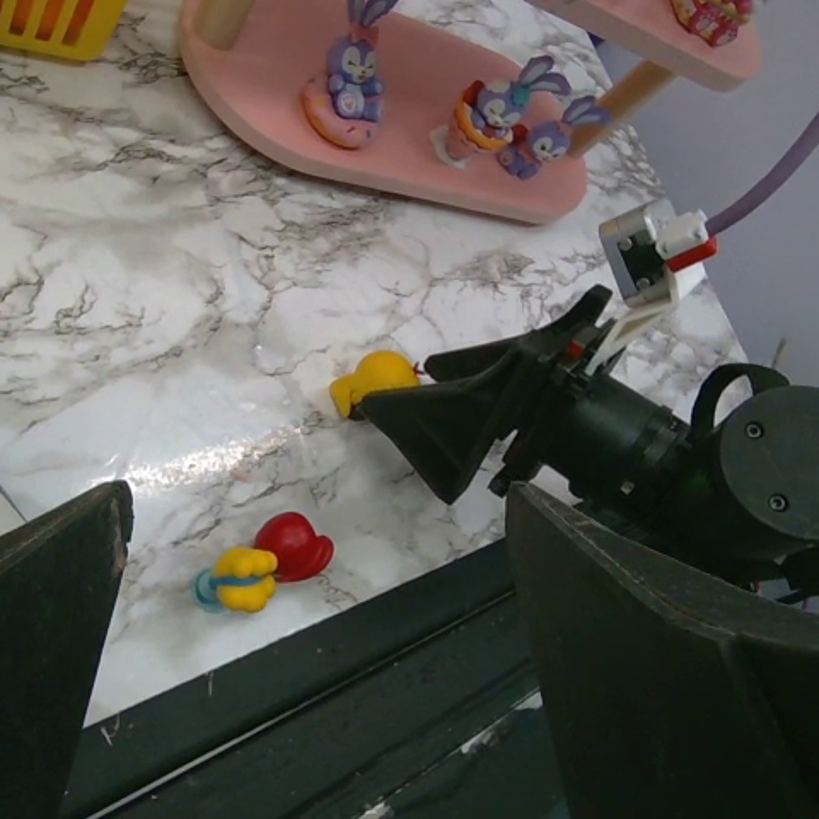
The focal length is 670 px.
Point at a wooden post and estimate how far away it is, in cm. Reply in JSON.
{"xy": [637, 81], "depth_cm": 55.7}
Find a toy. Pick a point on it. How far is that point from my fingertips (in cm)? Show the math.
Where the fingertips would meet: pixel (315, 502), depth ≈ 14.9 cm
Toy: pixel (541, 144), depth ≈ 53.8 cm
Ahead = object depth - fingertip depth = 53.8 - 14.9 = 38.9 cm
Right of the fingertips ≈ 16.6 cm
Down from the fingertips ≈ -24.0 cm
Total distance = sqrt(ahead^2 + right^2 + down^2) = sqrt(38.9^2 + 16.6^2 + (-24.0)^2) = 48.6 cm
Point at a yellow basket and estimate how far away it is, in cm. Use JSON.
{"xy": [72, 29], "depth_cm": 38.1}
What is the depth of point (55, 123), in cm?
39.4
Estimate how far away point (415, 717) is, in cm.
38.7
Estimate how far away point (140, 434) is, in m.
0.358
